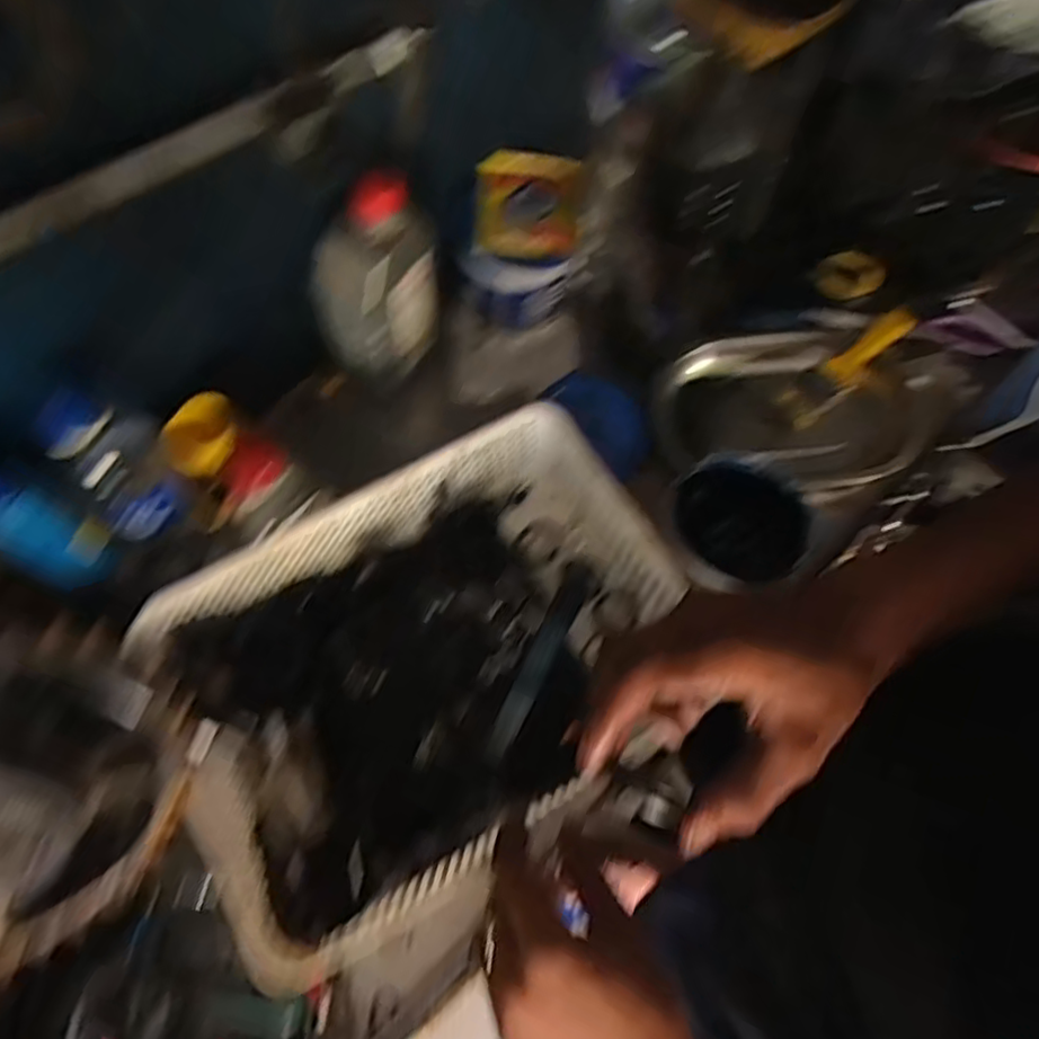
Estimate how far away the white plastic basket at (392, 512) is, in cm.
49.7
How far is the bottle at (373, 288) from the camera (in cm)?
55.1
